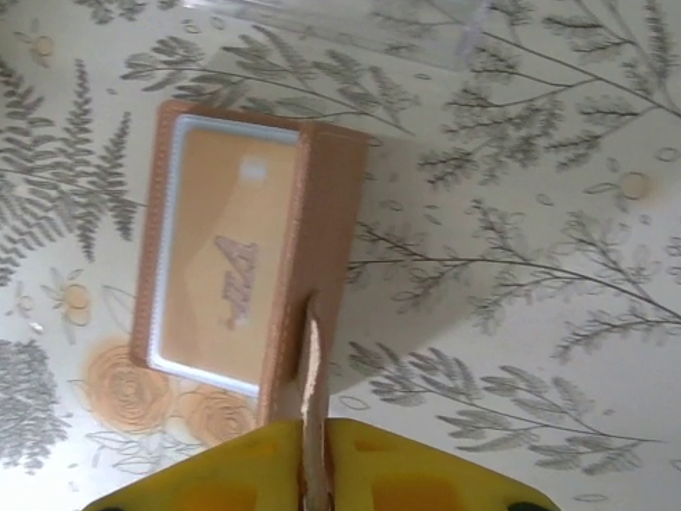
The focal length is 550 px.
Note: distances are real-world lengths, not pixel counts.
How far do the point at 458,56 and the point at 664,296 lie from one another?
0.106m

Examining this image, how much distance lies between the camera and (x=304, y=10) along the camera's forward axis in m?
0.186

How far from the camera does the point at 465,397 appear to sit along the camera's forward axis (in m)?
0.203

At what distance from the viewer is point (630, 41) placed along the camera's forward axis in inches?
6.92

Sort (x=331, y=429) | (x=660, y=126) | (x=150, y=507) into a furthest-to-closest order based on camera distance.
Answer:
1. (x=660, y=126)
2. (x=331, y=429)
3. (x=150, y=507)

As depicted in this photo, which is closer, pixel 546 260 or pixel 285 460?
pixel 285 460

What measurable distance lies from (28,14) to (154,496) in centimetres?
20.7

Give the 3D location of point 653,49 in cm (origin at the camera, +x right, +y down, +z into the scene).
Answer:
(9.9, -6.5, 17.5)

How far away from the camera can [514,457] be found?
0.205m

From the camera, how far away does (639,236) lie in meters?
0.186

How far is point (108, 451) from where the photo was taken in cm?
22.9

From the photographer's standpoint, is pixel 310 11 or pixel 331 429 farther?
pixel 310 11

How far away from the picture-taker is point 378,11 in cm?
18.2

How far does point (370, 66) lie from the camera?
187 mm

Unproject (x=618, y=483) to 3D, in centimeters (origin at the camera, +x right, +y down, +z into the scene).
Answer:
(9.9, 8.1, 20.1)

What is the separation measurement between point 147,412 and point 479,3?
19.9cm

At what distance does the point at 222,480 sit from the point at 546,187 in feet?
0.501

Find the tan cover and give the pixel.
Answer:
(331, 225)
